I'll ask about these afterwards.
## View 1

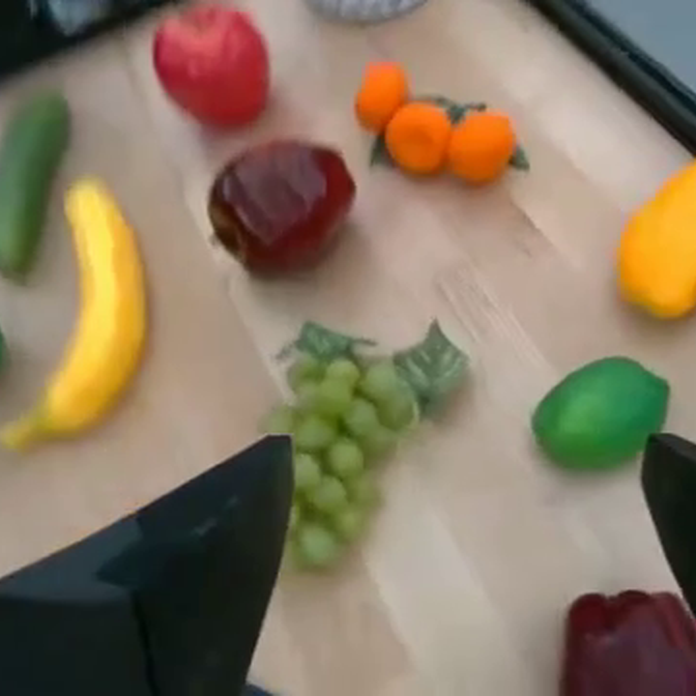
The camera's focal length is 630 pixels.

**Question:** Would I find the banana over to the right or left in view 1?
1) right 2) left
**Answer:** 2

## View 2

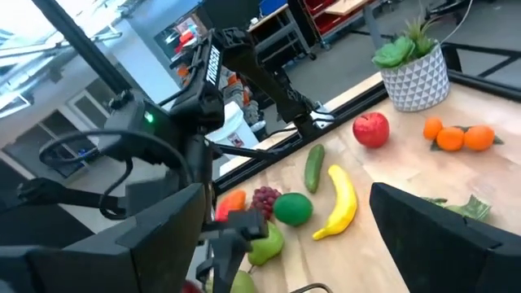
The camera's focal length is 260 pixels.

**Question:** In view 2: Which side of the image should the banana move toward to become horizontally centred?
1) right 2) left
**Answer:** 2

